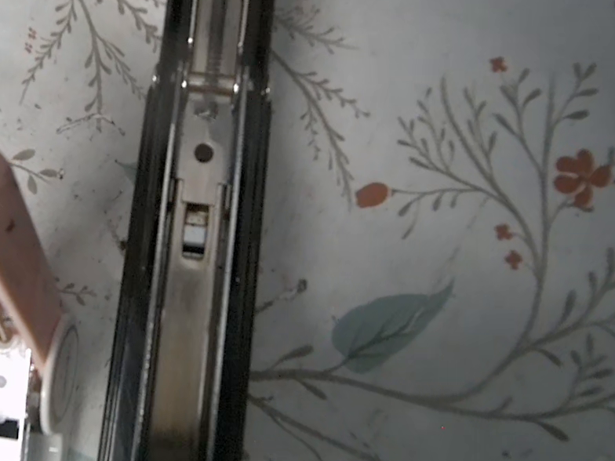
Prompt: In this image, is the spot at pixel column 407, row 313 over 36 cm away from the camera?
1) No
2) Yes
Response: 1

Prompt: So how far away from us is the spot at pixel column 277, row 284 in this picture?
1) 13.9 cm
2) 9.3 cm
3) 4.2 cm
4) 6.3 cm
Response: 1

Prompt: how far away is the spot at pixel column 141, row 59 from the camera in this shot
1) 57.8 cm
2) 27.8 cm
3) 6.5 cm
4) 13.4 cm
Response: 4

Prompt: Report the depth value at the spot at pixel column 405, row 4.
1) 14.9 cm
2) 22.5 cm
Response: 1

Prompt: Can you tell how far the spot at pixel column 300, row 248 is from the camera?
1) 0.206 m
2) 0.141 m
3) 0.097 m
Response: 2

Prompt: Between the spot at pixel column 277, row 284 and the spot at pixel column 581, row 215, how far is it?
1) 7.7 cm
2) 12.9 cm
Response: 1

